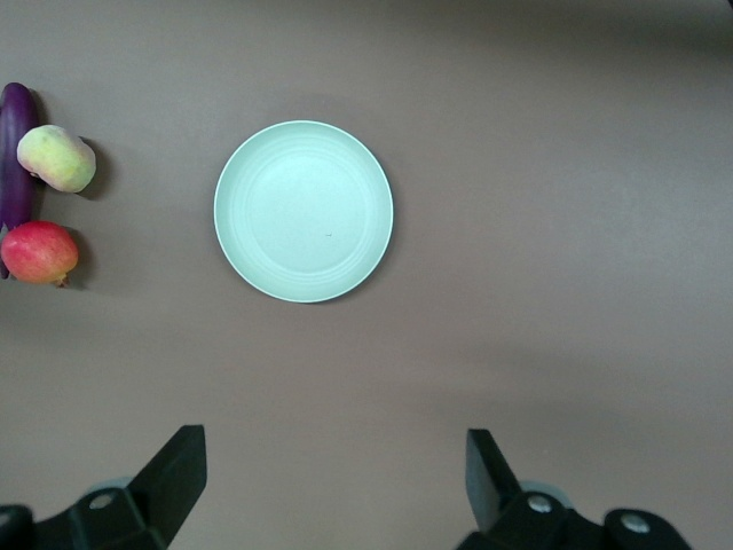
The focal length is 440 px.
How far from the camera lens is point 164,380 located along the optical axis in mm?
618

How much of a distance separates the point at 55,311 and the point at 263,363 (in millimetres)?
301

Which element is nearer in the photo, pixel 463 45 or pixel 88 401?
pixel 463 45

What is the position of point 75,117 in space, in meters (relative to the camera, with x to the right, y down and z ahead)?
(-0.388, -0.210, 0.579)

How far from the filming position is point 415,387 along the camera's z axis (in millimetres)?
606

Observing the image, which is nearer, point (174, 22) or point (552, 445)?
point (174, 22)

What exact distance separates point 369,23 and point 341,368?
44.9cm

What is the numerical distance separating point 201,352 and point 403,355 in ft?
0.917

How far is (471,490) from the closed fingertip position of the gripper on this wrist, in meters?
0.050

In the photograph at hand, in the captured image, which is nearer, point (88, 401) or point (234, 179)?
point (234, 179)

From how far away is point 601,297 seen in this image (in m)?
0.584

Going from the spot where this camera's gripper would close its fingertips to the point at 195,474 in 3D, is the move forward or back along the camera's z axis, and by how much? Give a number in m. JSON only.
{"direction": "back", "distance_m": 0.022}

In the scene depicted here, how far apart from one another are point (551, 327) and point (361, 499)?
1.173ft

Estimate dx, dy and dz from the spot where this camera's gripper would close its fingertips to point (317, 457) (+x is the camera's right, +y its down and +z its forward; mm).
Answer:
(-62, 195, 458)

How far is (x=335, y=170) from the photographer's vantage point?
22.40 inches

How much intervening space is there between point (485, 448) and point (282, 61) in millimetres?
561

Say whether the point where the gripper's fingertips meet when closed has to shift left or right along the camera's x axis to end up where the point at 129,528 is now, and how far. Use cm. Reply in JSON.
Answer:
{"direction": "left", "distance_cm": 4.2}

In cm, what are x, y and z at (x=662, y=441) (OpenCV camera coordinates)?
(40.2, 22.6, 60.2)

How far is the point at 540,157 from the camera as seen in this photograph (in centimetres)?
56.7

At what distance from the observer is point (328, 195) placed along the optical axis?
1.880 feet

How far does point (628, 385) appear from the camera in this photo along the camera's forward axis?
59.6 cm

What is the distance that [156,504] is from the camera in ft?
0.379

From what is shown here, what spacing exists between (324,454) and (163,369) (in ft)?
0.838

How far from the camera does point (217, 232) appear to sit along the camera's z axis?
0.560 m

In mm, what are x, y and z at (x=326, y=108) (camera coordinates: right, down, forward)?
(-54, -216, 568)
